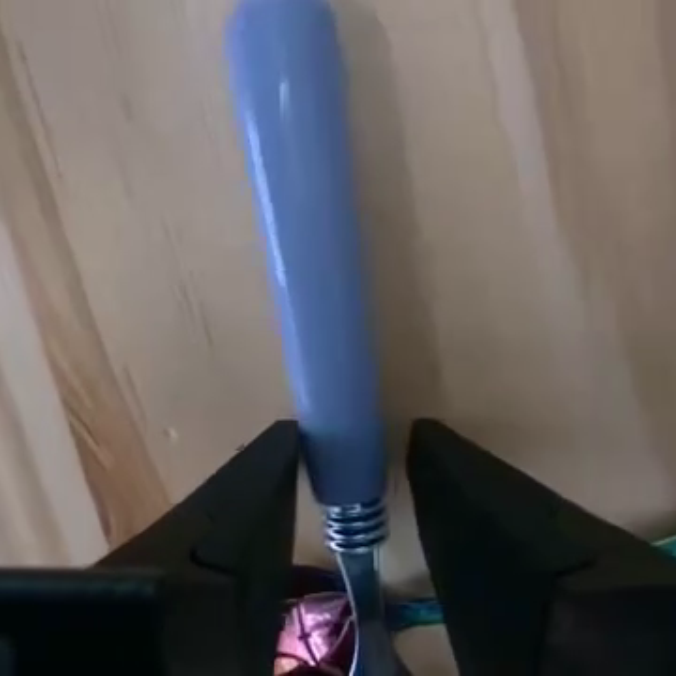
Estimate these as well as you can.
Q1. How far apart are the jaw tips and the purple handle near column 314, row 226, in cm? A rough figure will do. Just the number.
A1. 4

